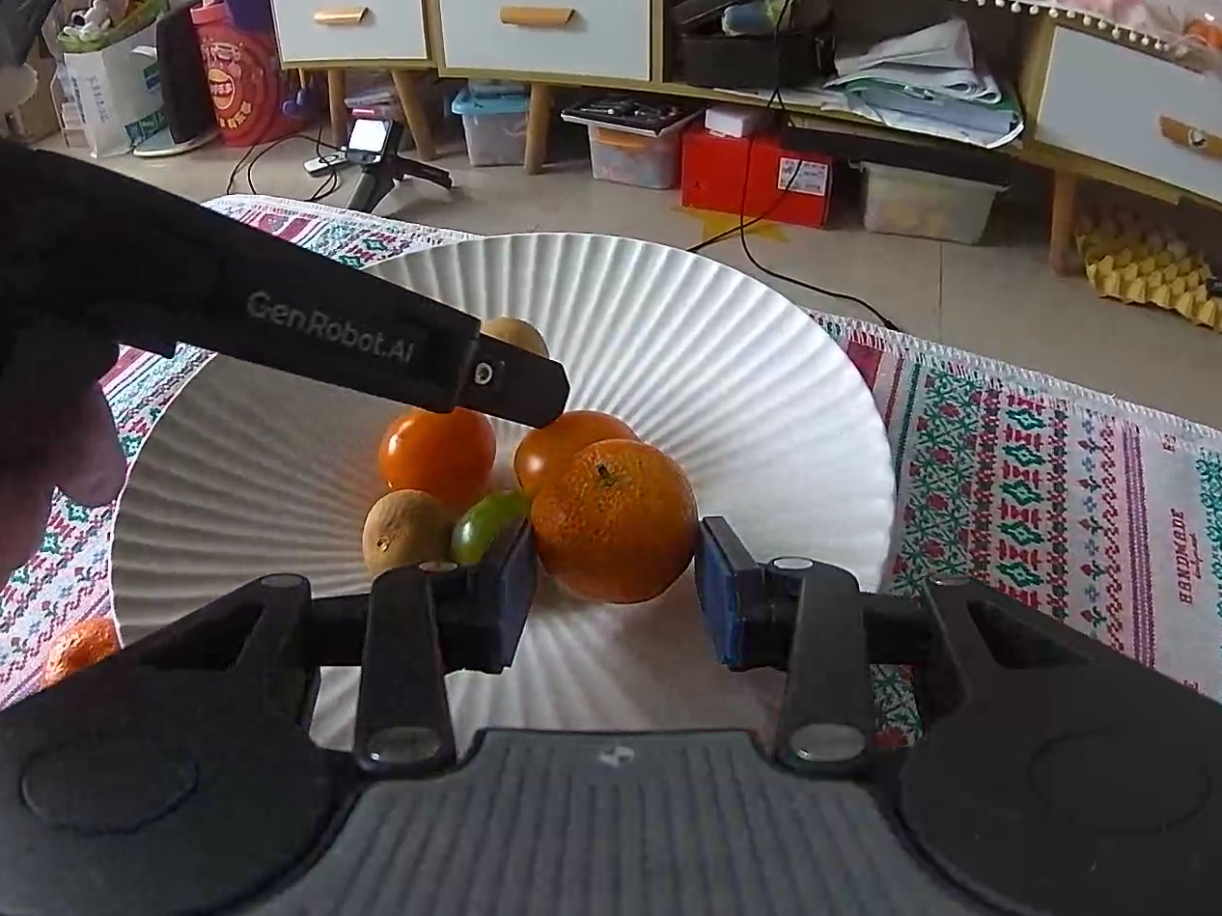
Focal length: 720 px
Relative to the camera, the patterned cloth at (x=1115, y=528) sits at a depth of 20 cm.
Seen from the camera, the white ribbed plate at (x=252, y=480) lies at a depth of 19 cm.
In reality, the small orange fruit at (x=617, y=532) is 3 cm wide.
